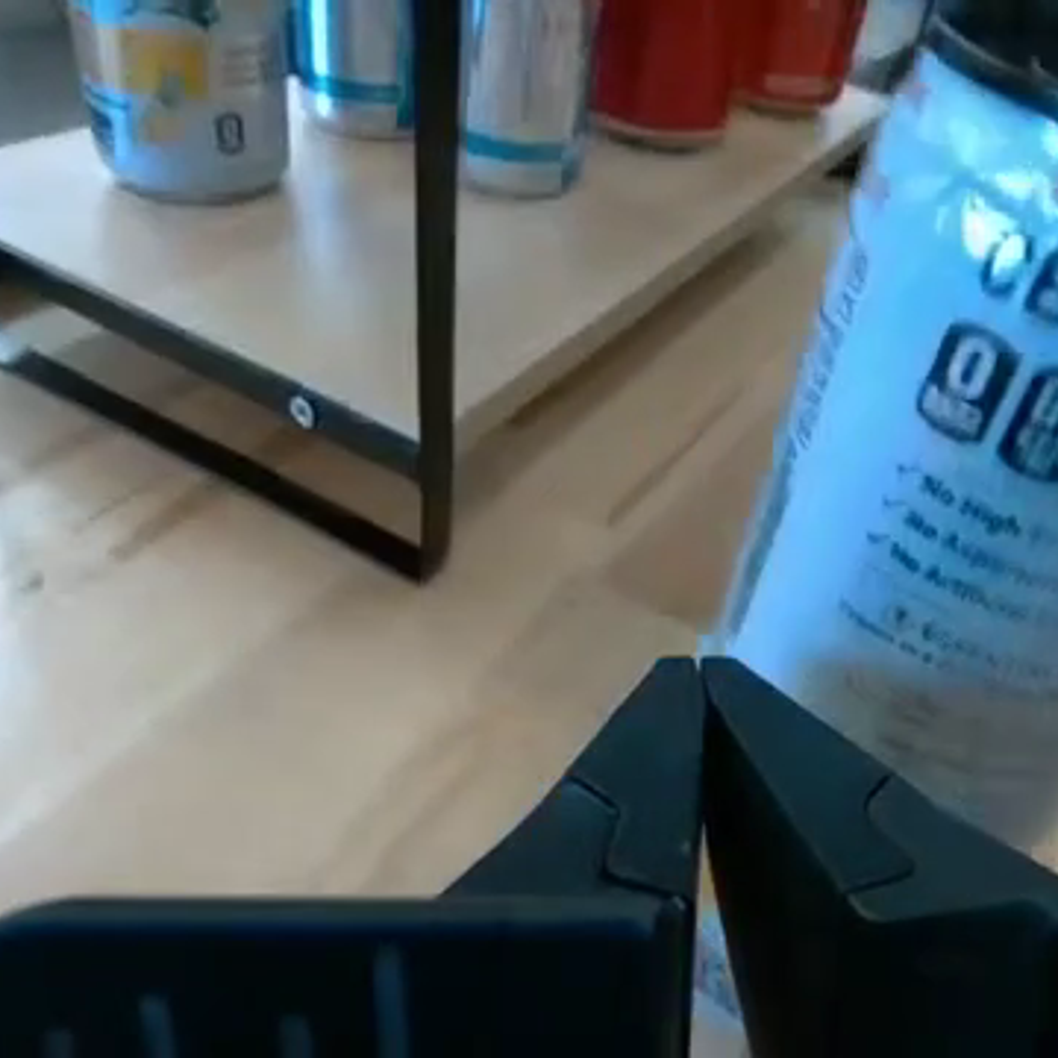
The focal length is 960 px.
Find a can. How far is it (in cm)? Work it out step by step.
Pixel: (180, 57)
Edge pixels: (86, 101), (286, 101)
Size in the image = 286 - 86 = 200 px
Physical size ≈ 5.5 cm
Depth = focal length * physical size / size in the image = 960 * 5.5 / 200 = 26.4 cm
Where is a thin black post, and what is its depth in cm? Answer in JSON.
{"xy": [436, 336], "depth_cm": 19.4}
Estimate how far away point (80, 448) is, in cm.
26.2
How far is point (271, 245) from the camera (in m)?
0.273
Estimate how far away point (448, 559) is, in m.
0.249
